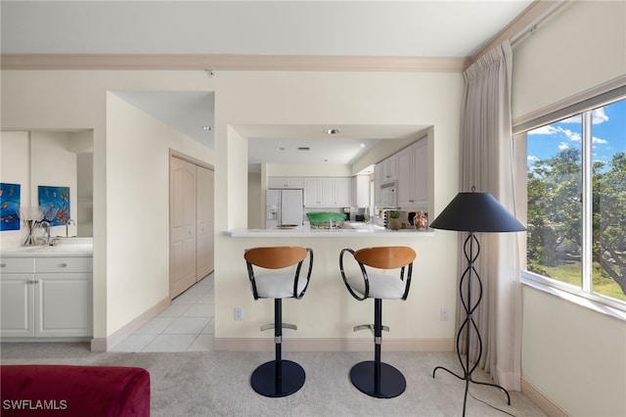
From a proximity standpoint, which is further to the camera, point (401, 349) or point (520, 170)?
point (401, 349)

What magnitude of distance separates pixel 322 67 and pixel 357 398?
2728mm

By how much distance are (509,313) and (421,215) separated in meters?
1.02

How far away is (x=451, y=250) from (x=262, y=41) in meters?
2.50

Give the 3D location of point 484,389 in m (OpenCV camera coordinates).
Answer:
(1.29, 1.36, 1.85)

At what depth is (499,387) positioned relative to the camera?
1.71 m

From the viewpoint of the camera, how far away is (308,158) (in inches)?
231

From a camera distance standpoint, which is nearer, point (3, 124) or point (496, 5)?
point (496, 5)

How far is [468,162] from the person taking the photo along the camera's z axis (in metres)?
2.19

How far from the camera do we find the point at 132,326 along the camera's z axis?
2.64m

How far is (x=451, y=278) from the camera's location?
91.6 inches

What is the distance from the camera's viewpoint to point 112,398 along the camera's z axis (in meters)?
0.86

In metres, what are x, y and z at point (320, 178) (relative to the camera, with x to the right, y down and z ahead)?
(0.20, -0.82, 6.78)

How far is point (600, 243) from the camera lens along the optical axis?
142cm

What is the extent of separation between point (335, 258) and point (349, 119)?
1318mm

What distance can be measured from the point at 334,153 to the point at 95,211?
13.3 feet

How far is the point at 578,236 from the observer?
1528 millimetres

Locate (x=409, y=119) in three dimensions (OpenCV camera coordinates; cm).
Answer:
(91, -83, 232)

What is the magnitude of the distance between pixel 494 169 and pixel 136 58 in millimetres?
3220

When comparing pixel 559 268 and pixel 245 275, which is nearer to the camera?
pixel 559 268

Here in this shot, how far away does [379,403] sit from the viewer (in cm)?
171
